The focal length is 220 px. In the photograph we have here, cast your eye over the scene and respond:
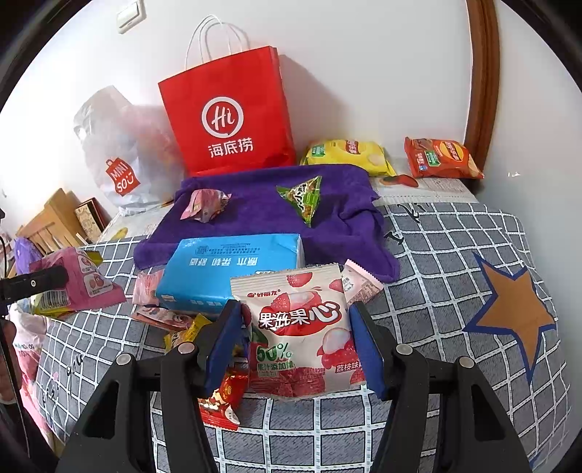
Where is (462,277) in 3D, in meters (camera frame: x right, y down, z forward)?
(0.211, 0.037, 0.226)

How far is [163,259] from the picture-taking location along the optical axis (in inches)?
11.86

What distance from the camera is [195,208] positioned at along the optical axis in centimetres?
32.6

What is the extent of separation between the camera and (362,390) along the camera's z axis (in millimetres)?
167

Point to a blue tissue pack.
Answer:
[233, 273]

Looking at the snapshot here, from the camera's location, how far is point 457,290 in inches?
8.48

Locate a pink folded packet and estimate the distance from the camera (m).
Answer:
[204,207], 0.333 m

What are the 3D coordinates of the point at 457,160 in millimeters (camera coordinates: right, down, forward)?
(364, -197, 379)

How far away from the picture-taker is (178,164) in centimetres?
43.7

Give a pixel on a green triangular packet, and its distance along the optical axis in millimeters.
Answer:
[304,197], 313 millimeters

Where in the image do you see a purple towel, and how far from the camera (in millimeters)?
(262, 215), 359 millimeters

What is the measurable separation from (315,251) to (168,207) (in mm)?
368

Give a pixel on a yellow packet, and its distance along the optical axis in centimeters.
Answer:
[346,155], 41.1 centimeters

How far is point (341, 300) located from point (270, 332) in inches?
1.61

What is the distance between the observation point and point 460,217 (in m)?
0.300

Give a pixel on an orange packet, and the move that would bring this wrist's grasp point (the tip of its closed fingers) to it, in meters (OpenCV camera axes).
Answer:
(440, 158), offset (0.315, -0.231, 0.257)

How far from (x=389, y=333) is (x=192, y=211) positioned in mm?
332

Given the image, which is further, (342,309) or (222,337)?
(342,309)

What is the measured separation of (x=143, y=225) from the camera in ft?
1.341

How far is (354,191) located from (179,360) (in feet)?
1.070

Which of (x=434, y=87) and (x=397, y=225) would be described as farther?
(x=434, y=87)

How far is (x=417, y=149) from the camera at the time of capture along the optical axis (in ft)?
1.340

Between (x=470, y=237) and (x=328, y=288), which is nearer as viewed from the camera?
(x=328, y=288)
